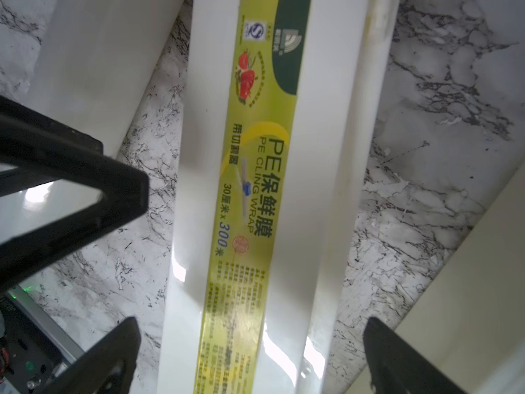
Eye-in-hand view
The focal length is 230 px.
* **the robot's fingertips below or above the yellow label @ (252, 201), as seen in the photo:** below
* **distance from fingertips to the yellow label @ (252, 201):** 52 mm
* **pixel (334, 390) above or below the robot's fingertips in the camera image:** below
